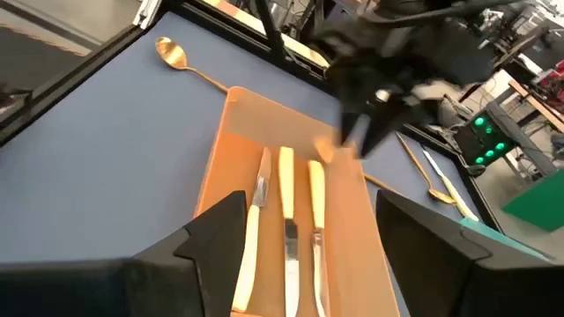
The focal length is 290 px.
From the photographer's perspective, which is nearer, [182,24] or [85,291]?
[85,291]

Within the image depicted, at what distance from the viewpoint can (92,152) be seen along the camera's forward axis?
278mm

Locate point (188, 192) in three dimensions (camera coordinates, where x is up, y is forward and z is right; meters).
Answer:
(-0.035, 0.300, -0.098)

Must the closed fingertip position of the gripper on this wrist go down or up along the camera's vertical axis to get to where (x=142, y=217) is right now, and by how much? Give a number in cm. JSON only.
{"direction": "down", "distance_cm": 3.5}

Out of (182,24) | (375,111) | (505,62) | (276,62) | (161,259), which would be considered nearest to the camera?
(161,259)

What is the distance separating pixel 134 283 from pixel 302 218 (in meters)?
0.317

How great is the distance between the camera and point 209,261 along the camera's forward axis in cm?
6.7

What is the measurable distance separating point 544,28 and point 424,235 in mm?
4391

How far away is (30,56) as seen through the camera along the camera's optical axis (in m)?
1.439

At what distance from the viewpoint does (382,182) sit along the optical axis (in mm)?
490

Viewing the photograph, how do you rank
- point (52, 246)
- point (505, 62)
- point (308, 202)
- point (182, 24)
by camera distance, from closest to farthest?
point (52, 246), point (308, 202), point (182, 24), point (505, 62)

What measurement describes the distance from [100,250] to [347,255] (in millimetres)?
243

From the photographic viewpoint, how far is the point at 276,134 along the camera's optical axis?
1.288 feet

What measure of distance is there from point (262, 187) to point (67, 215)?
19.1 centimetres

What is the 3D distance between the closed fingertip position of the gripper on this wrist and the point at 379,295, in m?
0.204

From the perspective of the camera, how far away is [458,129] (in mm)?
3249

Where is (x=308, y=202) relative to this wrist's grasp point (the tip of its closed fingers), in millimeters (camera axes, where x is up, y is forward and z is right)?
(-37, 264, 24)

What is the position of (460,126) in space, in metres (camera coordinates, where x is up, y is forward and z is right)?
(0.383, 3.305, 2.073)

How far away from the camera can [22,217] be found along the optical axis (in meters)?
0.217

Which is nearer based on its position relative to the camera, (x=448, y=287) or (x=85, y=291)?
(x=85, y=291)

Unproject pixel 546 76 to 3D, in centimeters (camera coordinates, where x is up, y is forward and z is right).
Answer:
(92.0, 314.0, 292.7)

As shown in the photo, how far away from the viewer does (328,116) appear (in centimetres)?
54.6

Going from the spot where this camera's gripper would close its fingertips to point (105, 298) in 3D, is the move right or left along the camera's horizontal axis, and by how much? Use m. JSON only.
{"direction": "left", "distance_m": 0.033}

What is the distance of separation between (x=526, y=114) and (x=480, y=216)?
366.5 centimetres

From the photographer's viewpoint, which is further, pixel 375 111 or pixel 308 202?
pixel 308 202

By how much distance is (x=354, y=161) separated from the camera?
37.1 centimetres

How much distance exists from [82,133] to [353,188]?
0.304 metres
